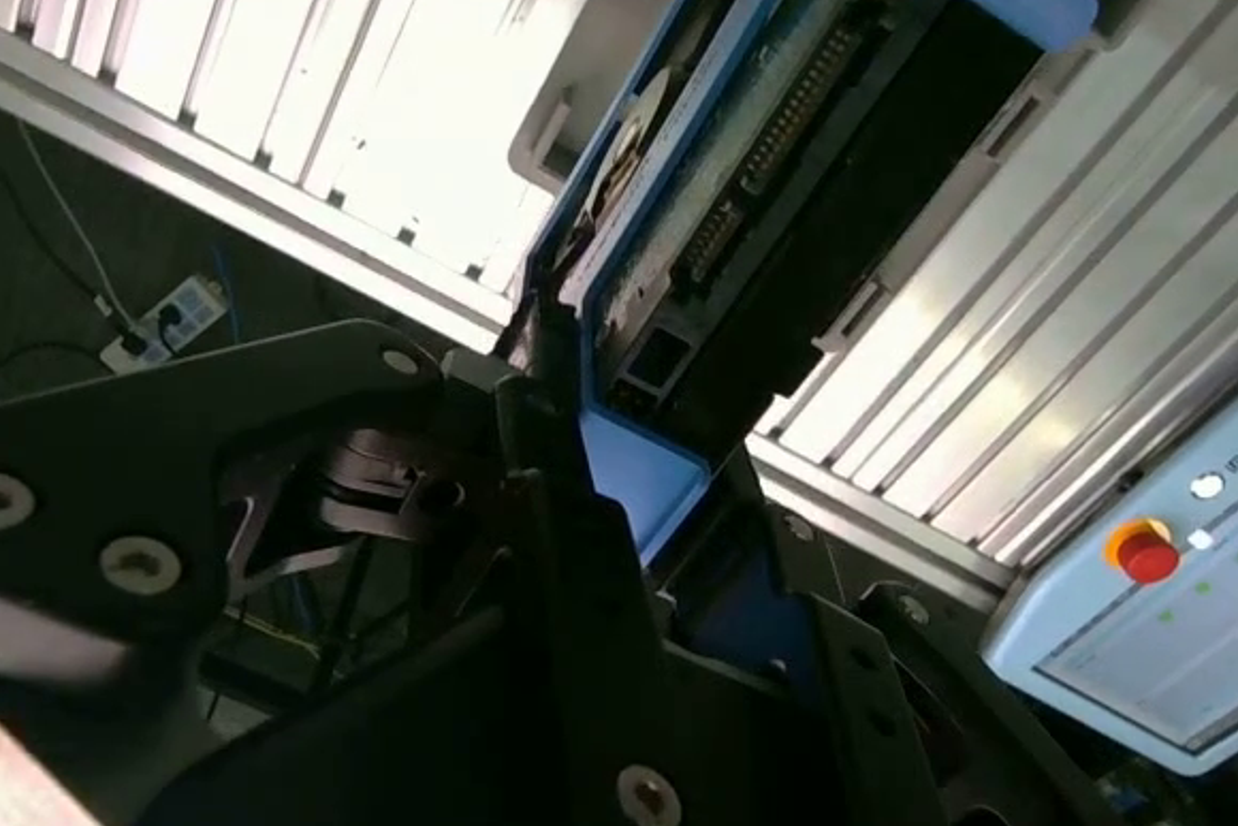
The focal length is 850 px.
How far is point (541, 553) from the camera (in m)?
0.083
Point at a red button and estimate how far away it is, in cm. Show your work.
Pixel: (1149, 558)
Opposite edges: (1127, 537), (1166, 577)
Span in the image = √((1166 − 1127)² + (577 − 537)²) = 56 px
True span ≈ 3.0 cm
Distance = focal length × true span ÷ span in the image = 850 × 3.0 ÷ 56 = 45.5 cm
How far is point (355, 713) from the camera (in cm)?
6.8
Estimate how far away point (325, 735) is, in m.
0.065
